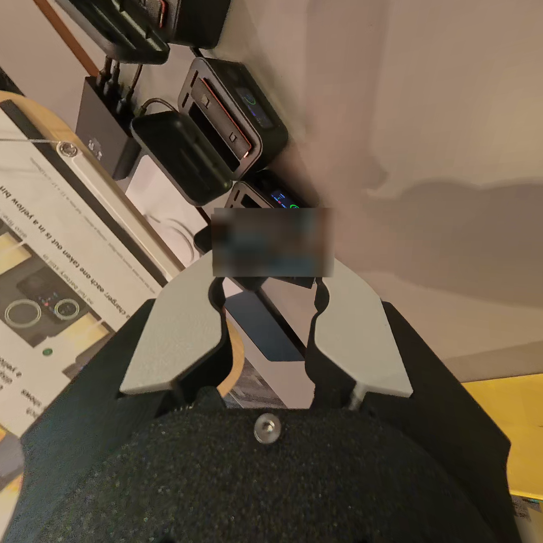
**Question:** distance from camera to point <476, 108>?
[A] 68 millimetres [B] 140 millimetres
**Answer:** B

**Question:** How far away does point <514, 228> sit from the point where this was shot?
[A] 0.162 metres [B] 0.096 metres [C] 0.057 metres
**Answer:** A

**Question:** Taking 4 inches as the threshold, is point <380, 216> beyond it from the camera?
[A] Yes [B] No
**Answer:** A

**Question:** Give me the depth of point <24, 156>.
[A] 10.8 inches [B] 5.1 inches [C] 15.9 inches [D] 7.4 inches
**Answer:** D

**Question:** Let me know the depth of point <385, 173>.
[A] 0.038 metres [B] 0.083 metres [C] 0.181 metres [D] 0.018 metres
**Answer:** C

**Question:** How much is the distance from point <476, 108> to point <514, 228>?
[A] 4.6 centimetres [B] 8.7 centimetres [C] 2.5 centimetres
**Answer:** B

